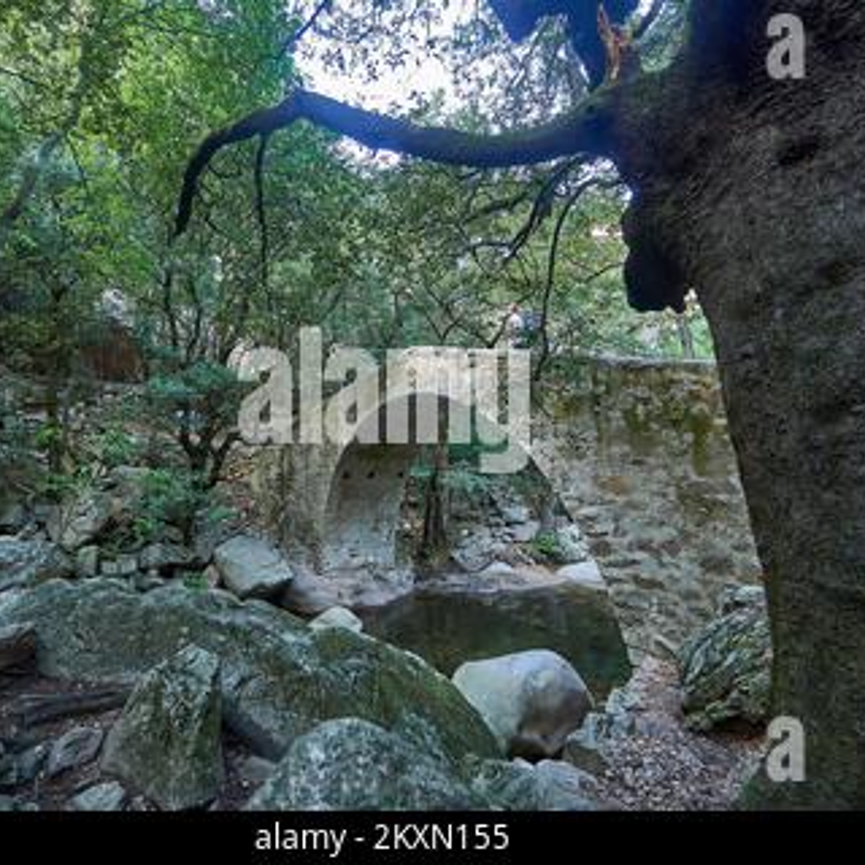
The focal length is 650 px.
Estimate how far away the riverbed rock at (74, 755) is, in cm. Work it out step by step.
Opposite edges: (46, 759), (103, 739)
True span ≈ 16.7 cm
Span in the image = √((103 - 46)² + (759 - 739)²) = 60 px
Depth = focal length · true span / span in the image = 650 · 16.7 / 60 = 180.9 cm
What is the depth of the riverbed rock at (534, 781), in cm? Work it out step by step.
Opposite edges: (473, 783), (598, 787)
True span ≈ 32.6 cm
Span in the image = √((598 - 473)² + (787 - 783)²) = 125 px
Depth = focal length · true span / span in the image = 650 · 32.6 / 125 = 169.5 cm
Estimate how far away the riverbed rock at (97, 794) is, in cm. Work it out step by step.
Opposite edges: (69, 799), (125, 799)
True span ≈ 13.4 cm
Span in the image = 125 - 69 = 56 px
Depth = focal length · true span / span in the image = 650 · 13.4 / 56 = 155.5 cm
